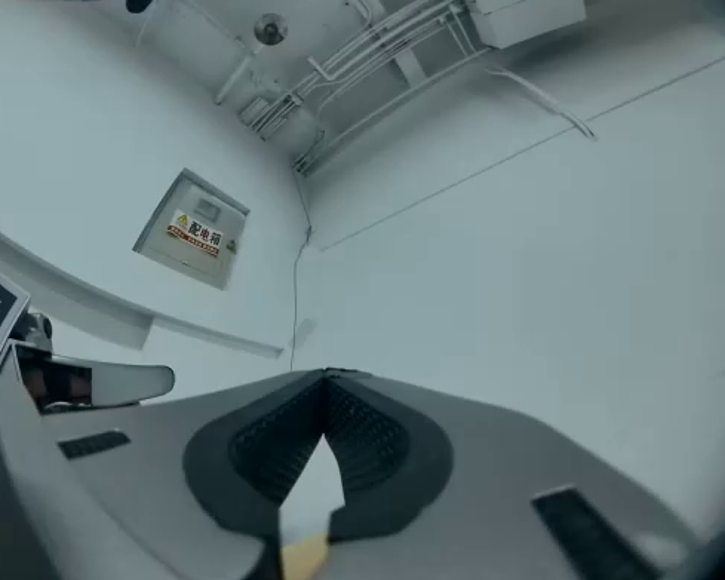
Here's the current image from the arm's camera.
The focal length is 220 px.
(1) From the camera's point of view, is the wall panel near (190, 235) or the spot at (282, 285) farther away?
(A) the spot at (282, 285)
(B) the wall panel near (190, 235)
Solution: A
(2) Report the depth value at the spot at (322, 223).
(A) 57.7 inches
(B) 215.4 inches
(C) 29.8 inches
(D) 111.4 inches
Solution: A
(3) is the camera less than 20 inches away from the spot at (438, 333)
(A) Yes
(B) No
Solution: B
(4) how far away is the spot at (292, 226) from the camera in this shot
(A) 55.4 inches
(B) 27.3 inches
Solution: A
